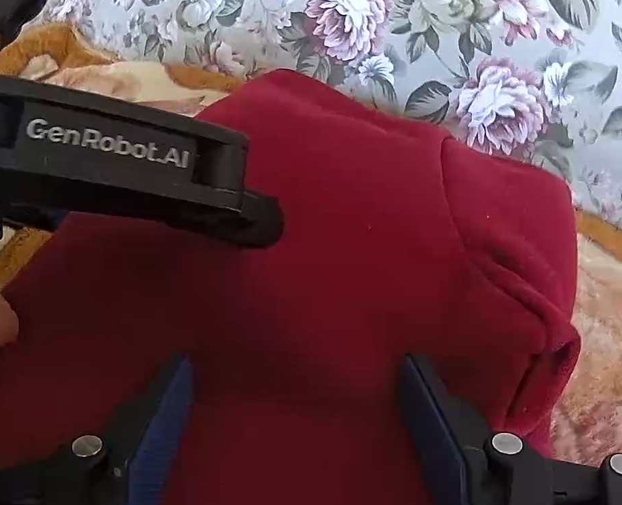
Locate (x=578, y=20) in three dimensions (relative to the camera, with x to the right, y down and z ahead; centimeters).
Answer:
(21.4, -18.2, 24.2)

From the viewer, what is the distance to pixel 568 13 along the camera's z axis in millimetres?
245

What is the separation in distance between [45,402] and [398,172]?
15.4cm

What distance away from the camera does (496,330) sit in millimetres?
121

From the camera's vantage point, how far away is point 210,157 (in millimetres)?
95

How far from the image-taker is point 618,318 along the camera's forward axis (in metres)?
0.18

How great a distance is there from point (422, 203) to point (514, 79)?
0.676 feet

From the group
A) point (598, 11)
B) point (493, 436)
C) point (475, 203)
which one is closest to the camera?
point (493, 436)

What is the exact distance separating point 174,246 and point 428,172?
0.345 feet

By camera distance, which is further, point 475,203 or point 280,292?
point 475,203

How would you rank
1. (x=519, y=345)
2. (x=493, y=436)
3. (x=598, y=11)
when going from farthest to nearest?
(x=598, y=11)
(x=519, y=345)
(x=493, y=436)

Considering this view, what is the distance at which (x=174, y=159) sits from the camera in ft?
0.29

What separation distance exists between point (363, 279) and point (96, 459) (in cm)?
9.6

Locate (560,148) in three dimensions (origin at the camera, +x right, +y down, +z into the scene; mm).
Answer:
(196, -81, 279)

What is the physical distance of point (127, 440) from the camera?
72mm

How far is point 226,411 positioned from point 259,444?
0.01 meters

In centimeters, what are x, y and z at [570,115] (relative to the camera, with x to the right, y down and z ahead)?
(20.1, -10.5, 26.6)

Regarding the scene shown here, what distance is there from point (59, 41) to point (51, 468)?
619 mm

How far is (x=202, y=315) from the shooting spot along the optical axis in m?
0.13

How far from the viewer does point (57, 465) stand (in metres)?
0.06

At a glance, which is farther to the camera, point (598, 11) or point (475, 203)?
point (598, 11)

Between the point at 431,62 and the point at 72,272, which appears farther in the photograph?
the point at 431,62

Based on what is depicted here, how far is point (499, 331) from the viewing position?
0.12 m
